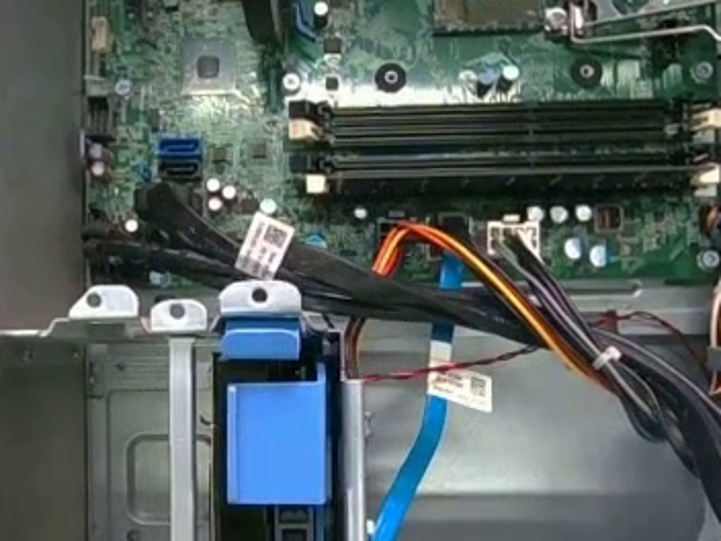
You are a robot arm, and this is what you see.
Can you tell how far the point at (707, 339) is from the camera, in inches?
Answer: 12.9
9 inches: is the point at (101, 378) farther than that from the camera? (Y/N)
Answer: Y
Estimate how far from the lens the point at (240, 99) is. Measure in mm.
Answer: 322
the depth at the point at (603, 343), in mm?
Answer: 265
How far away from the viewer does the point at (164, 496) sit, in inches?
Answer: 12.5
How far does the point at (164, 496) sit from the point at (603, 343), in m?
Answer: 0.177
